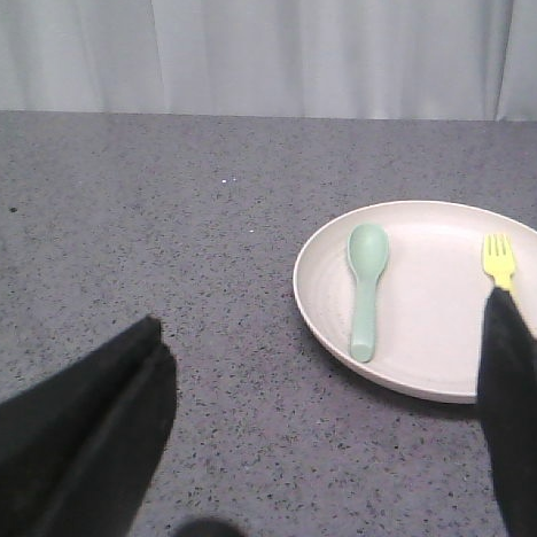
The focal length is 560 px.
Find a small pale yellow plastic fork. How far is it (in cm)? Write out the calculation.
Pixel: (497, 255)
Opposite edges: (483, 262), (514, 262)
Apparent size = 514 - 483 = 31 px
Physical size ≈ 2.5 cm
Distance = focal length * physical size / apparent size = 560 * 2.5 / 31 = 45.2 cm
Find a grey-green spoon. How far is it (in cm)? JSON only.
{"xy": [367, 249], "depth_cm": 46.8}
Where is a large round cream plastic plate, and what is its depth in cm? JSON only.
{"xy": [434, 289], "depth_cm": 45.3}
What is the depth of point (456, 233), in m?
0.50
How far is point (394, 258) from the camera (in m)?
0.48
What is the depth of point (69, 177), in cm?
59.9
